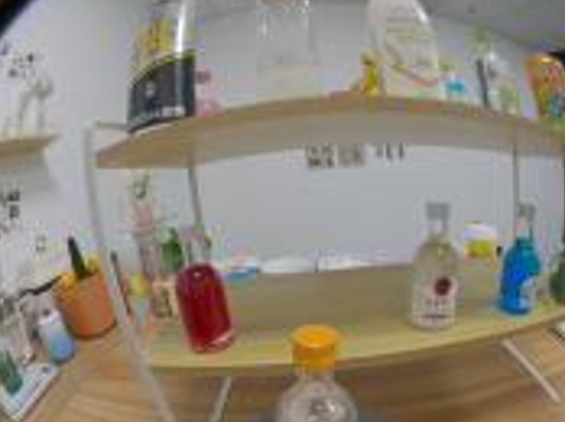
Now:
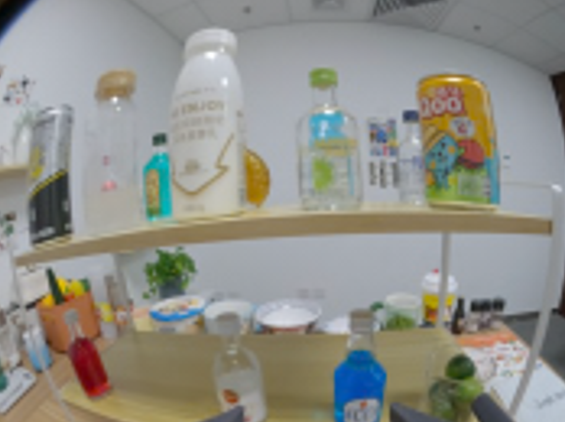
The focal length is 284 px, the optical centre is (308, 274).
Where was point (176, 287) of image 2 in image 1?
hidden
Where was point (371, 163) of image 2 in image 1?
hidden
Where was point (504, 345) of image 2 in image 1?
hidden
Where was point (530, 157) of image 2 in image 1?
hidden
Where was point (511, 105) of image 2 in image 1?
hidden
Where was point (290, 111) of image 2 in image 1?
hidden
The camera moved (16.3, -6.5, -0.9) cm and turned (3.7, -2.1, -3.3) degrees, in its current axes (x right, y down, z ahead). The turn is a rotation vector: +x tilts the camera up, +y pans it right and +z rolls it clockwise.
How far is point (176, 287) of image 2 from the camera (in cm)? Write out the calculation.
Match in image 1: hidden, so can't triangulate
Estimated depth ~ 138.3 cm
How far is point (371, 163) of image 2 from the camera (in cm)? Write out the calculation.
Match in image 1: hidden, so can't triangulate
Estimated depth ~ 184.4 cm
